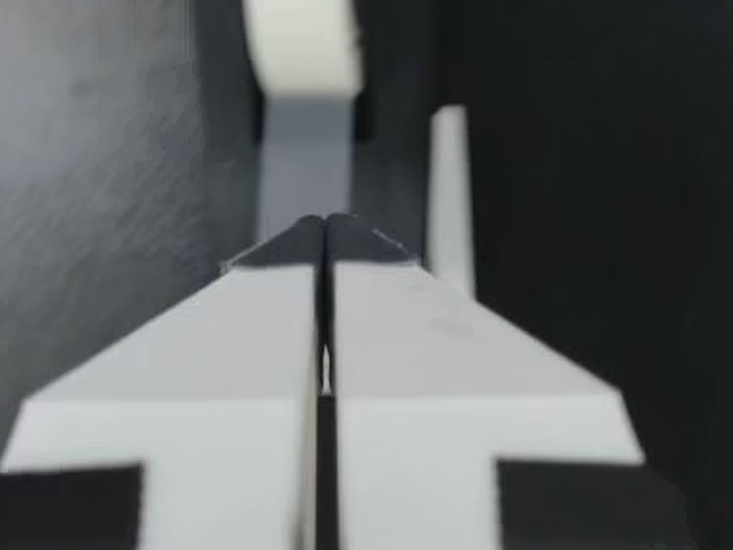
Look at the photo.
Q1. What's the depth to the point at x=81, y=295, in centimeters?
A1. about 28.4 centimeters

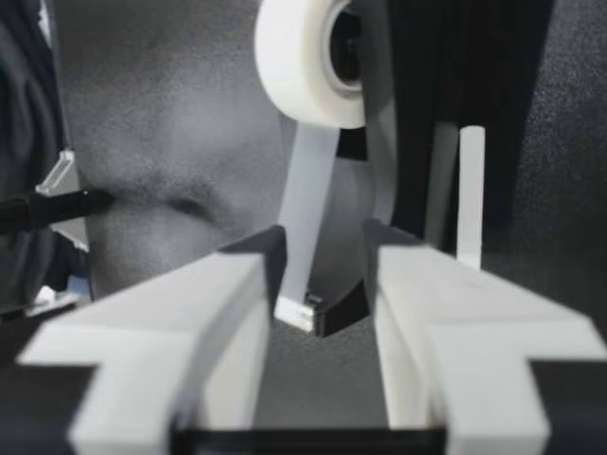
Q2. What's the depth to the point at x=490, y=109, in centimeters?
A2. about 20.3 centimeters

